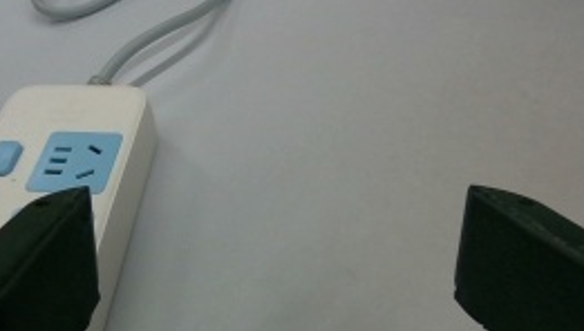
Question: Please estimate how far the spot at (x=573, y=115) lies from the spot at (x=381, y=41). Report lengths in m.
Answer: Around 0.111 m.

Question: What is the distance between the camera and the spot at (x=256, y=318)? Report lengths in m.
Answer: It's roughly 0.187 m from the lens.

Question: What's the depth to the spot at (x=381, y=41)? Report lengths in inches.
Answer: Looks like 12.1 in.

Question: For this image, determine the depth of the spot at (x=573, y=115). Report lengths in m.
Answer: Maybe 0.267 m.

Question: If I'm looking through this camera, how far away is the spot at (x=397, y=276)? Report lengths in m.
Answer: Its depth is about 0.201 m.

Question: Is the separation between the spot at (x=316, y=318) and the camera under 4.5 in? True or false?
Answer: false

